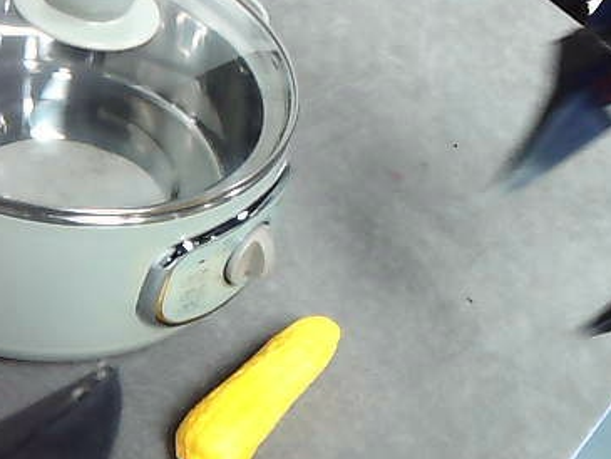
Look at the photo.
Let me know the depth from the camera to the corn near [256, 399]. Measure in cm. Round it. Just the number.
43
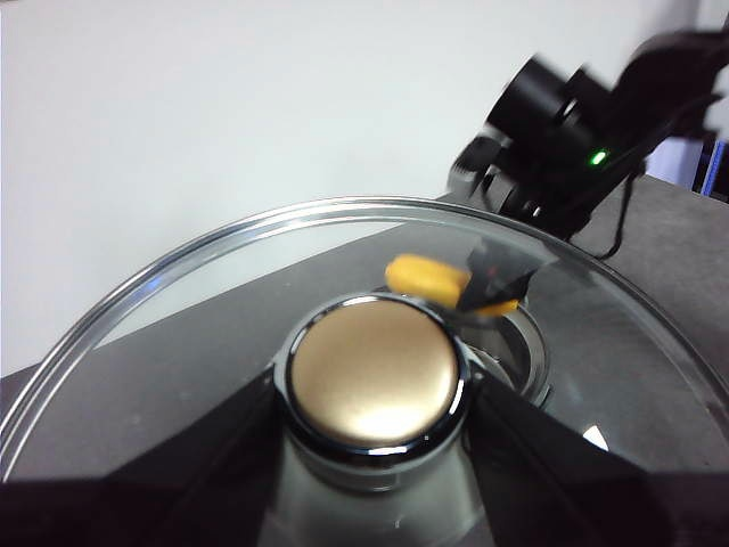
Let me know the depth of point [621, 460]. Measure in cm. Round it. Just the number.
8
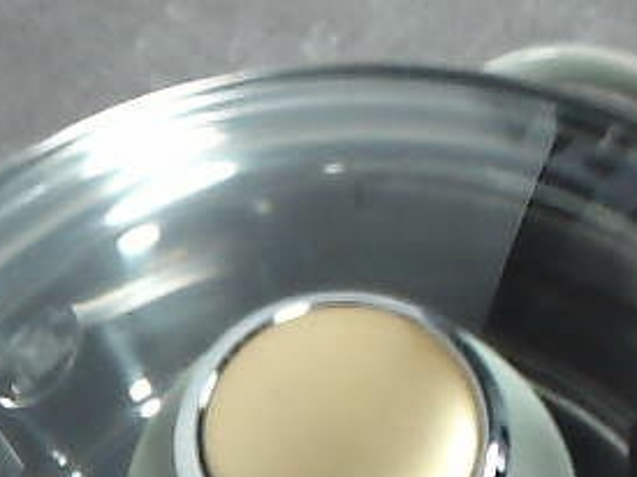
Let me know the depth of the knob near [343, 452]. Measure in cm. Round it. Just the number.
14
